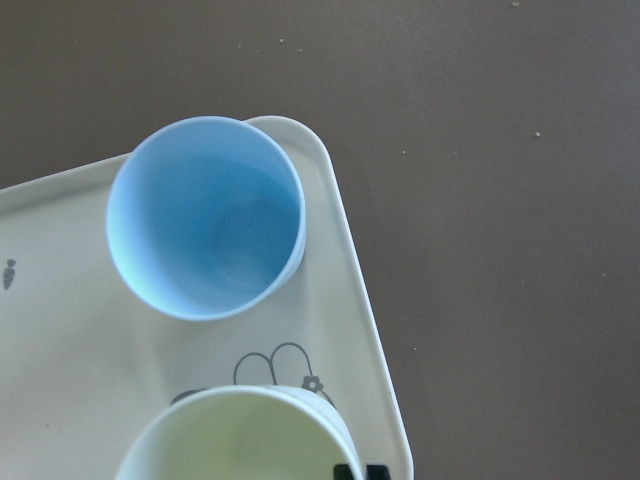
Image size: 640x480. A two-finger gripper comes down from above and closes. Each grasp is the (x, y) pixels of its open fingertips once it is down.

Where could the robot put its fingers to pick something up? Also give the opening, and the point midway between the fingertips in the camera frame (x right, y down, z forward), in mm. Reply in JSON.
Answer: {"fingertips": [[214, 312], [296, 167]], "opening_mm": 90, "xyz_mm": [-35, 0, 250]}

